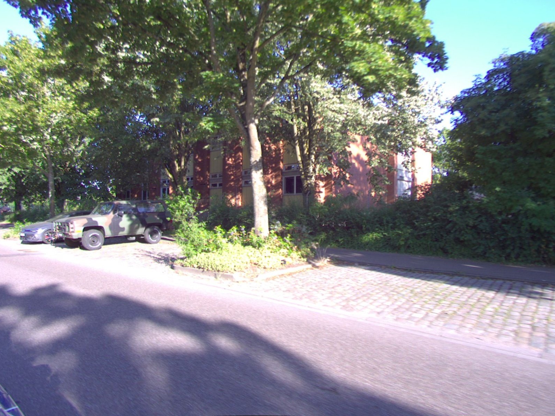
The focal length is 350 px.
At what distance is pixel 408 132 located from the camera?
60.8 ft

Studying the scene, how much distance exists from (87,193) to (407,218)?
108 ft

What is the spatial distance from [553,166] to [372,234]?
534 centimetres

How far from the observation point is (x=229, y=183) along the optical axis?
30.8 meters

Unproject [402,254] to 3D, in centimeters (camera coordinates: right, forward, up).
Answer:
(415, 1186, -150)

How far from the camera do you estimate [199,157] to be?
34024mm

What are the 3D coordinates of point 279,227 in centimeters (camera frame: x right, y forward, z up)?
(5, 1033, -56)

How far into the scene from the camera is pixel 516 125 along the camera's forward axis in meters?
9.71

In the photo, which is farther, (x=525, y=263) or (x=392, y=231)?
(x=392, y=231)

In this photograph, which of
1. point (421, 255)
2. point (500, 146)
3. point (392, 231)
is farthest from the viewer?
point (392, 231)

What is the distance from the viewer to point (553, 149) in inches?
366

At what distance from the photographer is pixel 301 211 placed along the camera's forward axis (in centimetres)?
1499

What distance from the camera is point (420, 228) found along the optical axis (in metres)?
11.8

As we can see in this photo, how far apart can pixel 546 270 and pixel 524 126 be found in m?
3.71

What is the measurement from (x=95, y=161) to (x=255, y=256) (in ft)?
72.0

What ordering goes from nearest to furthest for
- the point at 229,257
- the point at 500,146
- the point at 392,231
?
the point at 229,257
the point at 500,146
the point at 392,231

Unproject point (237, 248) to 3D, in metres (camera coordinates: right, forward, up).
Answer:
(-1.08, 9.29, -1.07)

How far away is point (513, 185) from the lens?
10.3 meters

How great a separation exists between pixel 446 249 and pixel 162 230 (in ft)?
37.6

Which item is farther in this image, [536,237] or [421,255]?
[421,255]

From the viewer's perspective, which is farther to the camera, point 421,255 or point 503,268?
point 421,255

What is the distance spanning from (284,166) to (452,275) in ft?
65.1

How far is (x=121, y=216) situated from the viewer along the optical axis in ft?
45.8
